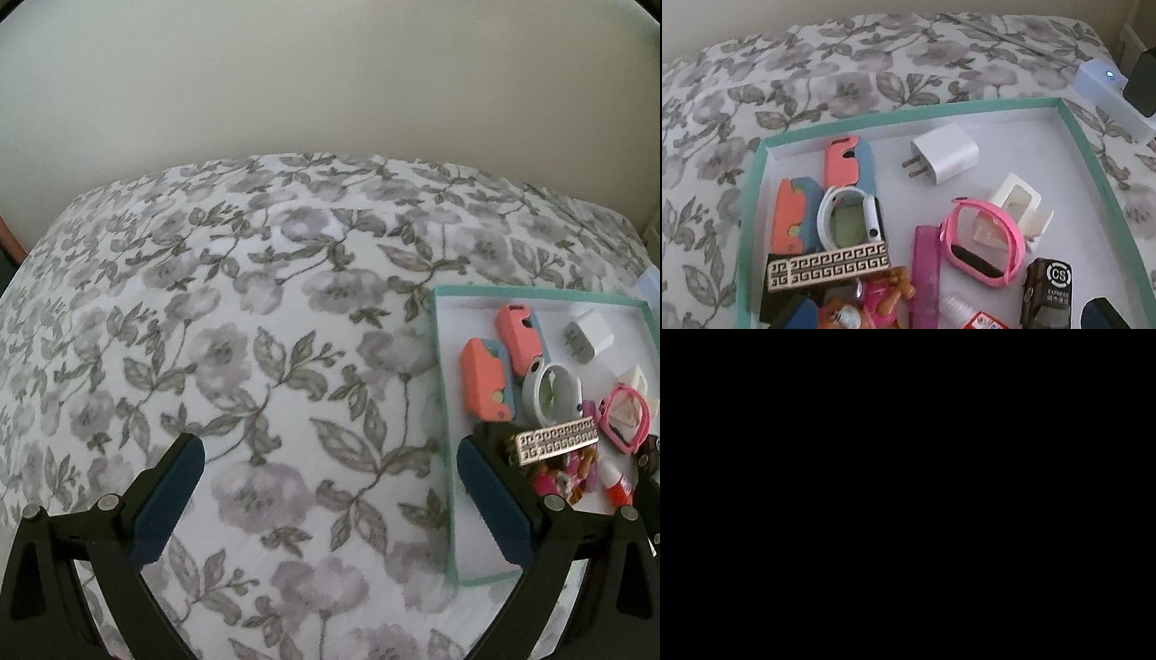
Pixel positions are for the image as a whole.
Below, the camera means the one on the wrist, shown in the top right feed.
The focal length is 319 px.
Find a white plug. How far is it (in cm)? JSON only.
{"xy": [947, 151], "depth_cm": 24.8}
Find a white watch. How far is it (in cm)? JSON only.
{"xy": [851, 224], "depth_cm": 23.0}
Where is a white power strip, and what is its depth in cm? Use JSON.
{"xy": [1117, 95], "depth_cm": 29.5}
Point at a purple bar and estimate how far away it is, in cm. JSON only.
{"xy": [926, 280], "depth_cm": 21.3}
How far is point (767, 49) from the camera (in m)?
0.391
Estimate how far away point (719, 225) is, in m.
0.246
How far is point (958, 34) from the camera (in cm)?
39.0
